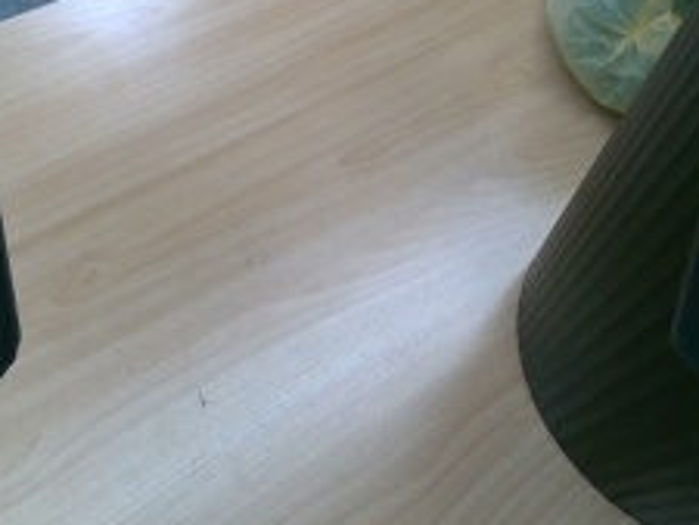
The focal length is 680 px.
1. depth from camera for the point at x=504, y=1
49.0cm
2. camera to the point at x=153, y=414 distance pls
32.3cm
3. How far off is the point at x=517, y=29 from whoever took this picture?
47.7cm
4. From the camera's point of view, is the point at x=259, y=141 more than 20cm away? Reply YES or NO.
YES
